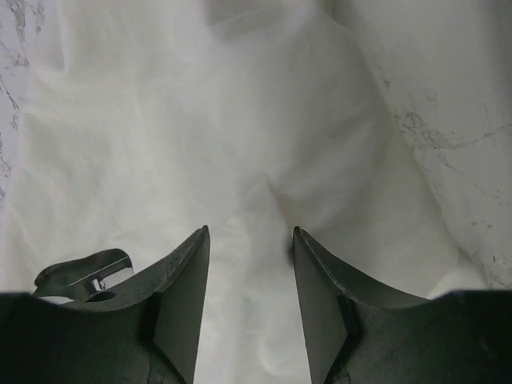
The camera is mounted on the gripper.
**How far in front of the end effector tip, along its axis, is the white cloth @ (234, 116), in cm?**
about 5.9 cm

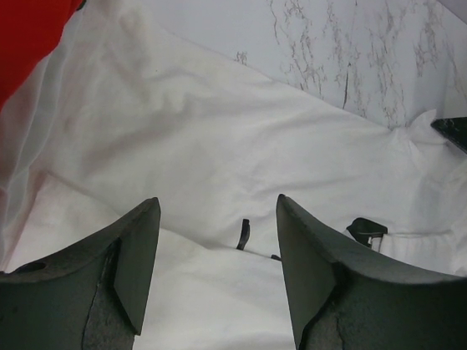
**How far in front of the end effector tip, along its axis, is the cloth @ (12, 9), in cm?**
about 2.3 cm

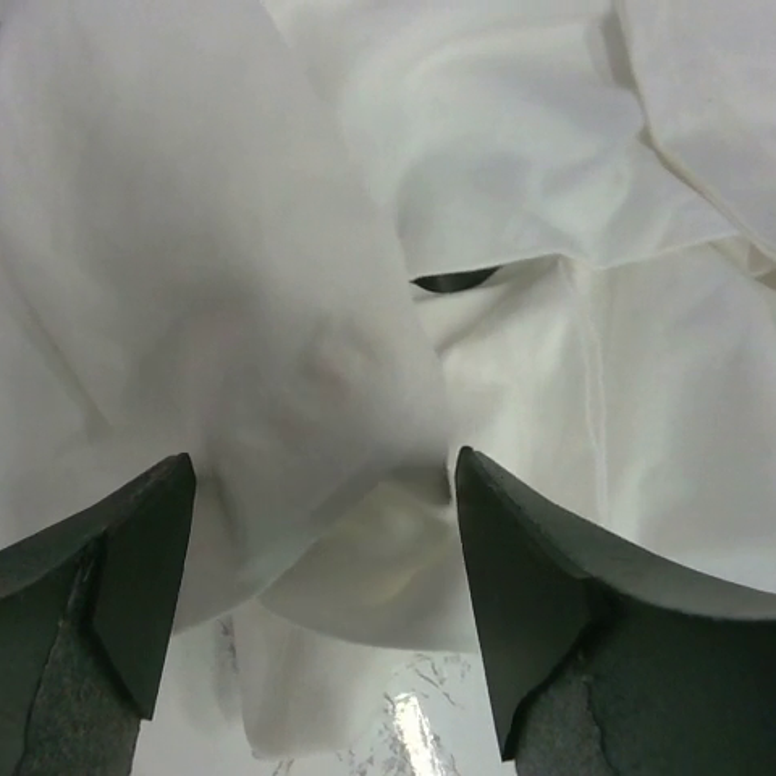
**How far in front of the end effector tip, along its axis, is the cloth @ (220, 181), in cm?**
about 5.9 cm

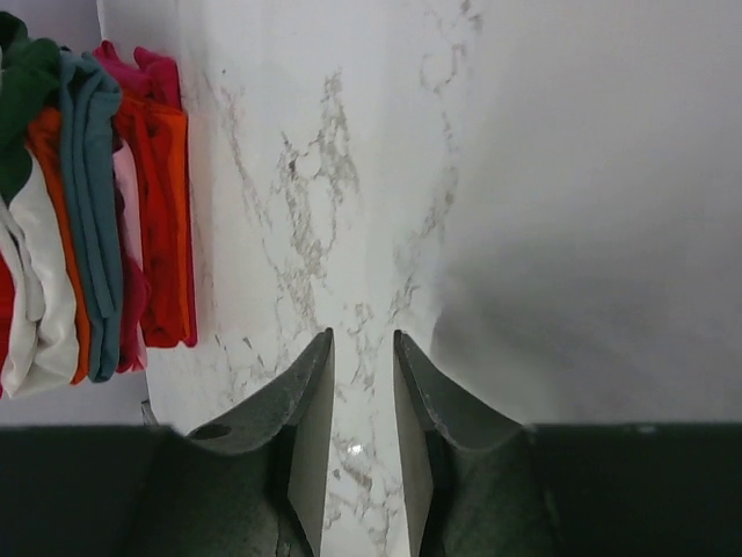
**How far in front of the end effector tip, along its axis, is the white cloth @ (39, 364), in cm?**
about 7.8 cm

